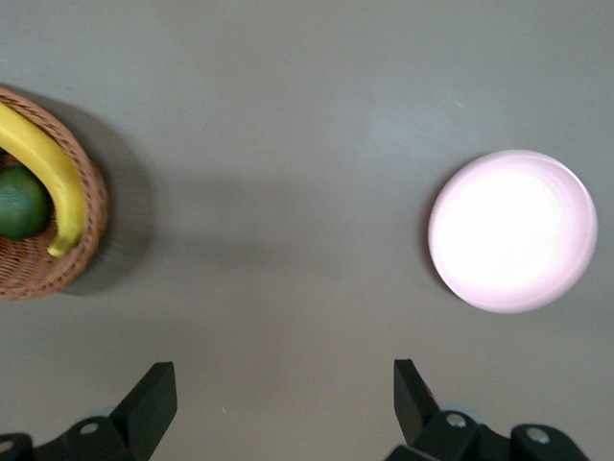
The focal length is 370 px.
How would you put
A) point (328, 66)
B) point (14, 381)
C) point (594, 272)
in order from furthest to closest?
1. point (14, 381)
2. point (594, 272)
3. point (328, 66)

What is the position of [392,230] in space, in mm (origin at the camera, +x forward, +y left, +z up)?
(476, -107, 1)

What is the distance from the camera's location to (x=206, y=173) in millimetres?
473

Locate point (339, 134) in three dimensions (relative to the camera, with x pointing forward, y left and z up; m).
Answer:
(0.457, -0.037, 0.120)

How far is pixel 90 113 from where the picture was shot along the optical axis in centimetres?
46.6

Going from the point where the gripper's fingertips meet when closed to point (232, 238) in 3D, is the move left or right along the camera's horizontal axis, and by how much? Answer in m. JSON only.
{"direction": "left", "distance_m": 0.090}

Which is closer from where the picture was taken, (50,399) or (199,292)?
(199,292)

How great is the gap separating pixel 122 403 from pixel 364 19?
1.496 ft

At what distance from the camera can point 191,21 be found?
442mm

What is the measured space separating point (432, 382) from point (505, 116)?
0.36 m

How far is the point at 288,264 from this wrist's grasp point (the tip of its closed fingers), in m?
0.33

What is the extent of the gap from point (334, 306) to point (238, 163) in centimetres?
22.5

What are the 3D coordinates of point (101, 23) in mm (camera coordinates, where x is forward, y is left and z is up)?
(447, 253, 253)

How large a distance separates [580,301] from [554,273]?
0.202ft

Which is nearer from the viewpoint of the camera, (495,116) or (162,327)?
(495,116)

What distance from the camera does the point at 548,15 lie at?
0.42 metres

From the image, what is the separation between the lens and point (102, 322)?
515mm

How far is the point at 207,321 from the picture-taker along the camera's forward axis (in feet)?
1.67

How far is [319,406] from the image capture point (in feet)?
1.72

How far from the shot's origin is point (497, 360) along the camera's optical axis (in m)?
0.50

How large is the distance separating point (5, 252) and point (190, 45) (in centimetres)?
35.3

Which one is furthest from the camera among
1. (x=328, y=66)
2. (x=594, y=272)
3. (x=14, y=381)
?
(x=14, y=381)

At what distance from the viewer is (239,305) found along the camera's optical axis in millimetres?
503

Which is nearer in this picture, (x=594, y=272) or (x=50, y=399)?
(x=594, y=272)

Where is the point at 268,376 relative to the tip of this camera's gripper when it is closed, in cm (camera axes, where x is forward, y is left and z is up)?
(35.6, 4.7, -14.3)

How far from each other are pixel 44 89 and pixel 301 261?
1.283 feet

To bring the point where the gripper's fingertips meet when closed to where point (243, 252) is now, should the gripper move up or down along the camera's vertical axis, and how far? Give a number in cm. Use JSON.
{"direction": "up", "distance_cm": 3.3}
